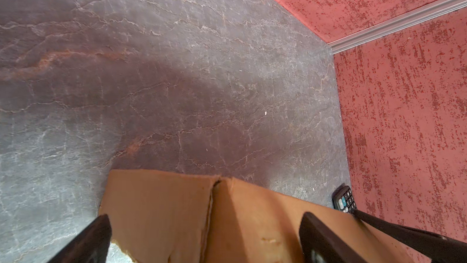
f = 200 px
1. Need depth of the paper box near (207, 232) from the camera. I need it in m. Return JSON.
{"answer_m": 0.087}
